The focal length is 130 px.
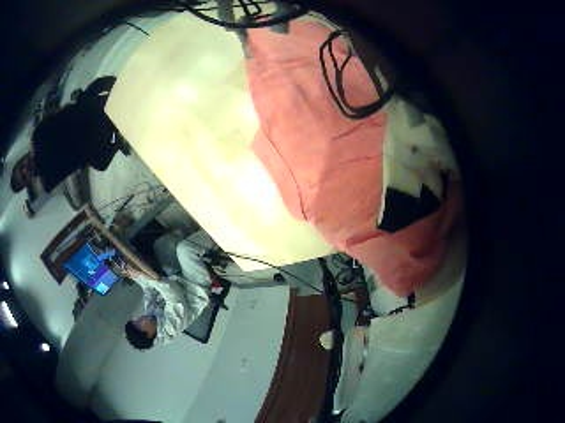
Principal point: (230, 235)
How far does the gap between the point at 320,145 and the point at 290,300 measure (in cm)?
175.9

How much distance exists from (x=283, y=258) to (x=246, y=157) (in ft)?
0.960

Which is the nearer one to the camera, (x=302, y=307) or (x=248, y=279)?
(x=302, y=307)

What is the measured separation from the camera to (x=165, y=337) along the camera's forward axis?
766mm

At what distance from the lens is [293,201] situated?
20.4 centimetres

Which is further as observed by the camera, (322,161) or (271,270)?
(271,270)

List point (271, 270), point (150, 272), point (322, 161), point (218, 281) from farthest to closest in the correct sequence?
1. point (271, 270)
2. point (218, 281)
3. point (150, 272)
4. point (322, 161)

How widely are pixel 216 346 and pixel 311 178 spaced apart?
2106 mm

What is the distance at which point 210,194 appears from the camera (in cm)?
31.5

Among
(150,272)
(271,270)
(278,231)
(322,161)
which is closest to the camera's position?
(322,161)

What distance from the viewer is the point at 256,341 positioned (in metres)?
1.285

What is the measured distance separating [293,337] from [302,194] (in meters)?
1.611

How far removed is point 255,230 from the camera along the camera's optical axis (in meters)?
0.342

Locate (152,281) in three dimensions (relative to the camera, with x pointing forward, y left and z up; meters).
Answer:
(0.845, 0.567, -0.339)

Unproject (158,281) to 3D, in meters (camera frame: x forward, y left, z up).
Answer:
(0.845, 0.521, -0.335)

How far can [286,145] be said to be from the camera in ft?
0.466

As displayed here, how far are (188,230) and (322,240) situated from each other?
1634 mm

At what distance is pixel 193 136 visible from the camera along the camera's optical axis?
8.96 inches

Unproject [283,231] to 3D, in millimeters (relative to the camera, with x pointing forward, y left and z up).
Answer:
(315, -131, 7)

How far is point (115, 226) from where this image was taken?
1.793 m

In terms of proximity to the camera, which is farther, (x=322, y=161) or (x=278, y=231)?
(x=278, y=231)

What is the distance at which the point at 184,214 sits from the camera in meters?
1.537

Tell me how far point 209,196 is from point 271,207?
0.151 metres
